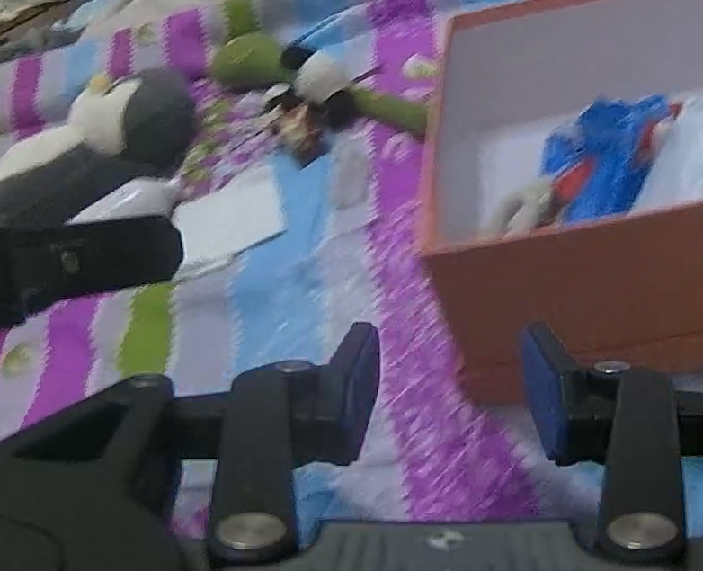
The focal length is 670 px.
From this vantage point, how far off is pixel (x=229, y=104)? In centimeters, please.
80.8 centimeters.
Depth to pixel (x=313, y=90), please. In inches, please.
I'd say 25.9 inches.
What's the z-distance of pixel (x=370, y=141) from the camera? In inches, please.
Estimated at 25.2 inches.
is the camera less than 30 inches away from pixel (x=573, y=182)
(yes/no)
Yes.
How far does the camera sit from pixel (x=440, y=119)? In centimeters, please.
41.4 centimeters.
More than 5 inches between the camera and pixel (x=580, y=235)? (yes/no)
Yes.
